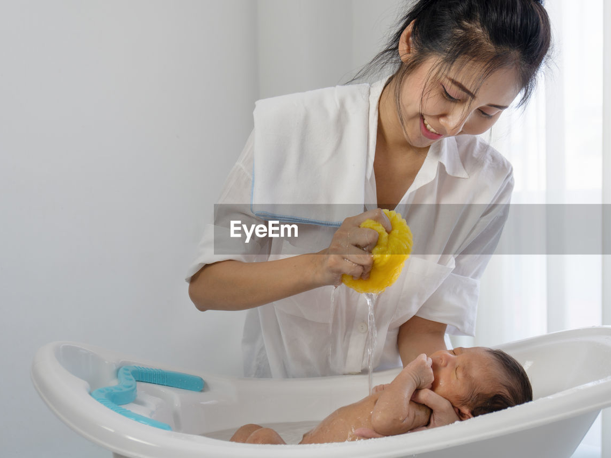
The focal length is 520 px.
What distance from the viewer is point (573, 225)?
174 centimetres

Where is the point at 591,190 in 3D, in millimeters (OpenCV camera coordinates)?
(955, -127, 1702)

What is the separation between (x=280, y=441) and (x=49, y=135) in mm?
1040

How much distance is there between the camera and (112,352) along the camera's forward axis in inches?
41.3

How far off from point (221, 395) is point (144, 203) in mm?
813

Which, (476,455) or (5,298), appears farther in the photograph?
(5,298)

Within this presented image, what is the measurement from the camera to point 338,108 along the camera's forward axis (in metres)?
1.06

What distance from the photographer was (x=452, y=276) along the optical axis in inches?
46.5

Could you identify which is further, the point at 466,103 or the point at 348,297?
the point at 348,297

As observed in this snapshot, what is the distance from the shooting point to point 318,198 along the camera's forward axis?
40.7 inches

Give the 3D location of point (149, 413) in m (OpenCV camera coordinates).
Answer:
(-0.28, 0.33, 0.94)

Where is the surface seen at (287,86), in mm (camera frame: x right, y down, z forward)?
(-72, -571, 2065)

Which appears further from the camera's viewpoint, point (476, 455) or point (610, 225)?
point (610, 225)

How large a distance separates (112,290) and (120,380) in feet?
2.27

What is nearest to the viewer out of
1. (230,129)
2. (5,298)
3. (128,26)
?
(5,298)

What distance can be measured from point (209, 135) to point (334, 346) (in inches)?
40.8

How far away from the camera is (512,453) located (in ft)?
2.29

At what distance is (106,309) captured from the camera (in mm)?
1594

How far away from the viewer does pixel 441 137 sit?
3.30ft

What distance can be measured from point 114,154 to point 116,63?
27 centimetres

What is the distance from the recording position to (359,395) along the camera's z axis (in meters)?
1.14

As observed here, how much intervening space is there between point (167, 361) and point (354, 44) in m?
1.49

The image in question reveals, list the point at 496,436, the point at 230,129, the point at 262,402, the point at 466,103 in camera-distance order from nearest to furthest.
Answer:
the point at 496,436 → the point at 466,103 → the point at 262,402 → the point at 230,129
